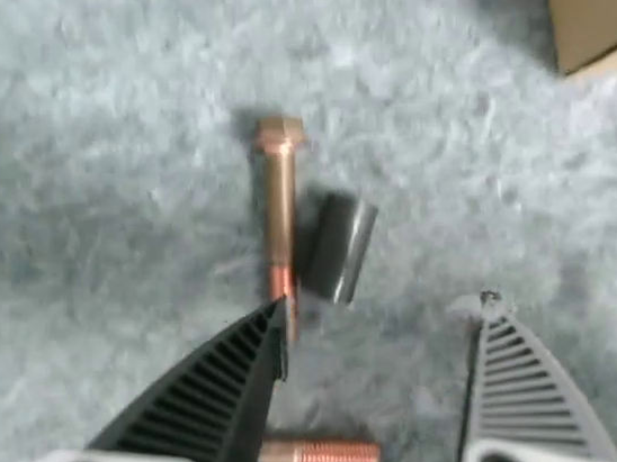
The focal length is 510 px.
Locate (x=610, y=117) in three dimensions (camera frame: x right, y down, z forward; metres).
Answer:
(0.104, -0.039, 0.174)

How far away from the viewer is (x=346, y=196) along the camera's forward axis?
0.16 m

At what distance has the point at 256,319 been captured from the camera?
4.66 inches

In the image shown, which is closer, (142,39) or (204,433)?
(204,433)

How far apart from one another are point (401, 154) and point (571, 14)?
2.73 inches

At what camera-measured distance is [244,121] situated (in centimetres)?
17.2

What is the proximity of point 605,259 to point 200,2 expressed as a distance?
16.3 cm

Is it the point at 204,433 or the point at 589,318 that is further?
the point at 589,318

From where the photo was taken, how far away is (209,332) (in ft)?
0.56

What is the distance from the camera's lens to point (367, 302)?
17.3 cm

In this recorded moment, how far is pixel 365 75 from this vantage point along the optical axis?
173mm

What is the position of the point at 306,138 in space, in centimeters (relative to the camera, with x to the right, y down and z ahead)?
(-0.1, -3.1, 17.1)

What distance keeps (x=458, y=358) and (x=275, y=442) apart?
68mm

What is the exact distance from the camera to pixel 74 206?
171 mm

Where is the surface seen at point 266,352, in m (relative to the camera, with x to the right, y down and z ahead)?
(-0.009, 0.026, 0.111)

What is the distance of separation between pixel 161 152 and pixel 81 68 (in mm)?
38

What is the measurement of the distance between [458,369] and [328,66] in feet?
0.37

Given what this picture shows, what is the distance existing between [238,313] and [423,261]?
6.6 centimetres

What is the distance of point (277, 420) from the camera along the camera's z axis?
17.2 centimetres

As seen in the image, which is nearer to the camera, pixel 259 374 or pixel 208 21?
pixel 259 374

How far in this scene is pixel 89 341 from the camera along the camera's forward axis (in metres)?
0.17
